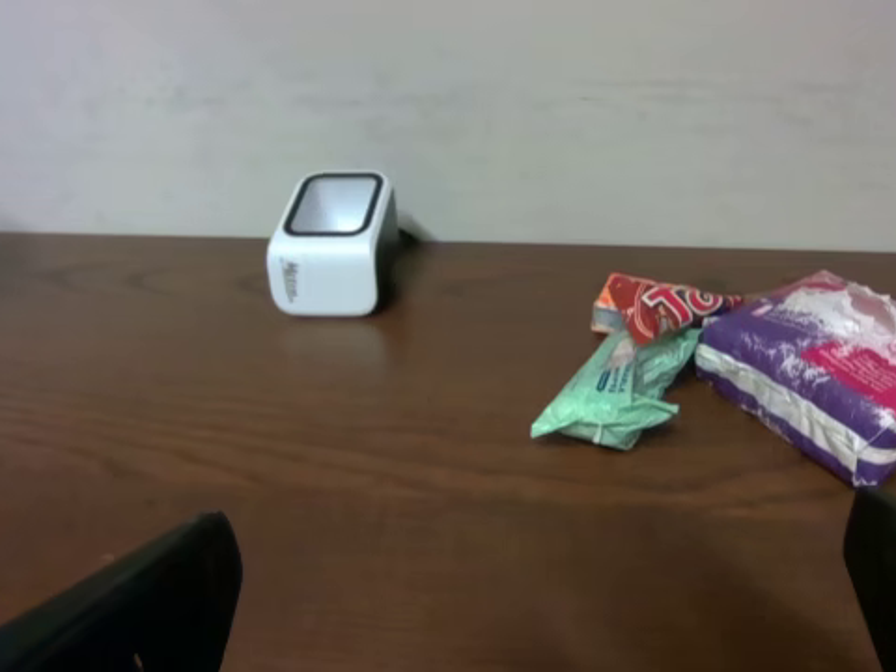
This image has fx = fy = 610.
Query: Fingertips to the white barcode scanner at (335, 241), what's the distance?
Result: Around 42.7 centimeters to the white barcode scanner at (335, 241).
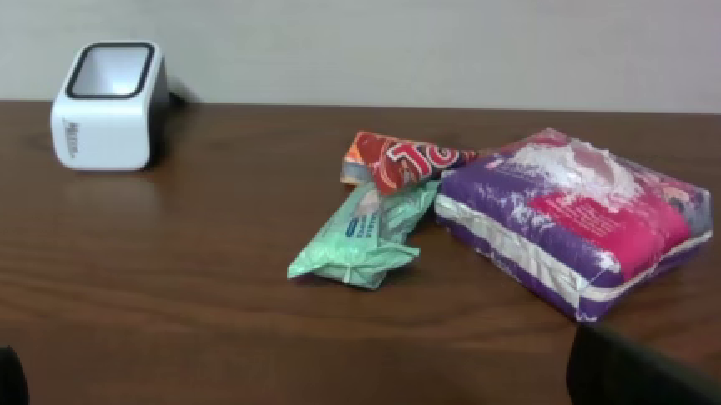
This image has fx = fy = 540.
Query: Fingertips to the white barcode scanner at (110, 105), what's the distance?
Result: Around 42.6 centimeters to the white barcode scanner at (110, 105).
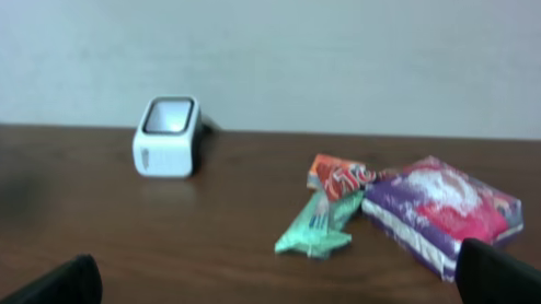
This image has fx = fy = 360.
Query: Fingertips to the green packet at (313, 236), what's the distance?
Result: Around 30.0 centimeters to the green packet at (313, 236).
